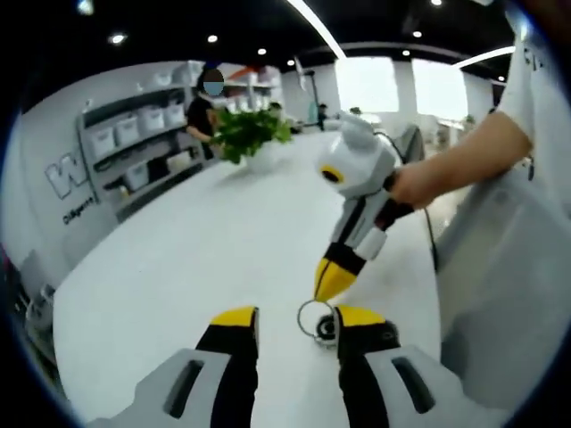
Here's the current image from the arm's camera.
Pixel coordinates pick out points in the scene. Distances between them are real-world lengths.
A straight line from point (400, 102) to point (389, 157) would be 5207 mm long.
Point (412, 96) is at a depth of 3334 mm.
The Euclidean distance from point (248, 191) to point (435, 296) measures 611 mm.
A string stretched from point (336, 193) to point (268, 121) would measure 435 mm.
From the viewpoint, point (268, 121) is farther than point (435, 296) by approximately 501 mm.
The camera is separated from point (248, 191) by 647 mm.
